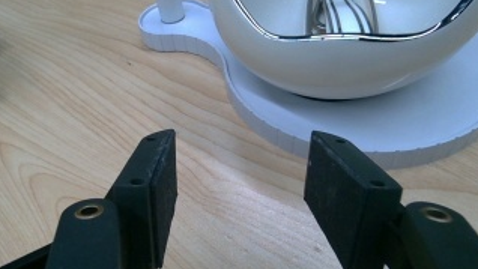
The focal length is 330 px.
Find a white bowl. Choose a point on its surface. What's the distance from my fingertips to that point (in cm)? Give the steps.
Where the fingertips would meet: pixel (241, 164), depth ≈ 11.2 cm
White bowl: pixel (427, 3), depth ≈ 18.6 cm
Forward = object depth - fingertip depth = 18.6 - 11.2 = 7.4 cm
Right of the fingertips ≈ 11.3 cm
Down from the fingertips ≈ -8.8 cm
Straight-line distance = √(forward² + right² + down²) = √(7.4² + 11.3² + (-8.8)²) = 16.1 cm
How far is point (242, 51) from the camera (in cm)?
15.9
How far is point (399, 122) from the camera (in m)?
0.170
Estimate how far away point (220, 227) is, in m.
0.161
